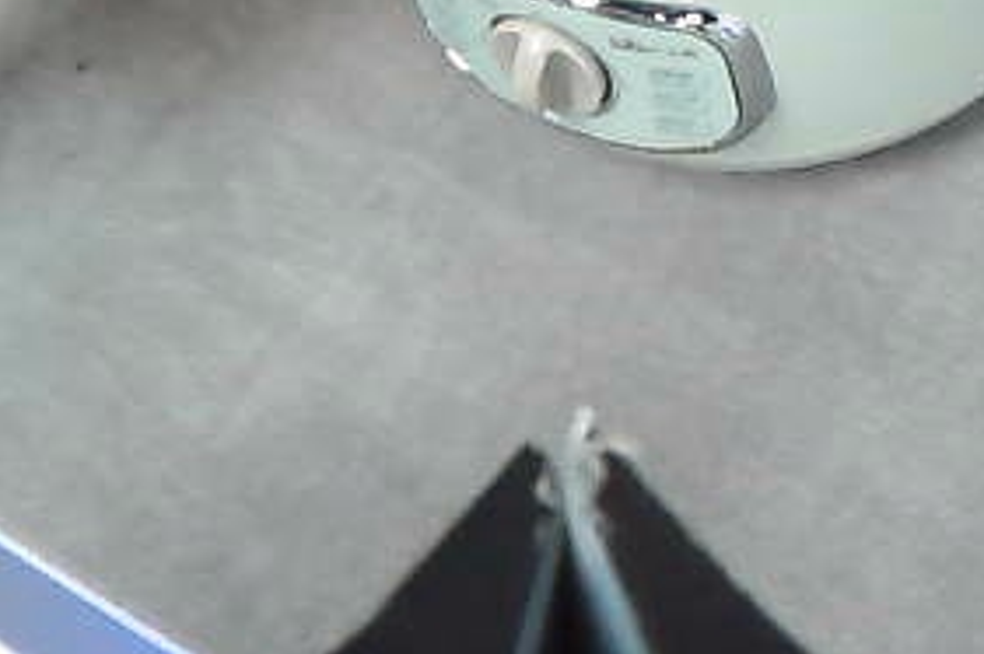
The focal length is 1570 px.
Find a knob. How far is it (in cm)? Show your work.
Position in the image: (558, 75)
Edges: (493, 42), (602, 97)
Apparent size = sqrt((602 - 493)^2 + (97 - 42)^2) = 122 px
Actual size ≈ 3.7 cm
Depth = focal length * actual size / apparent size = 1570 * 3.7 / 122 = 47.6 cm
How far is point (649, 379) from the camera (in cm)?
50.4
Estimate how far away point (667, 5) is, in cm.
42.7
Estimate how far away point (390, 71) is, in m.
0.57
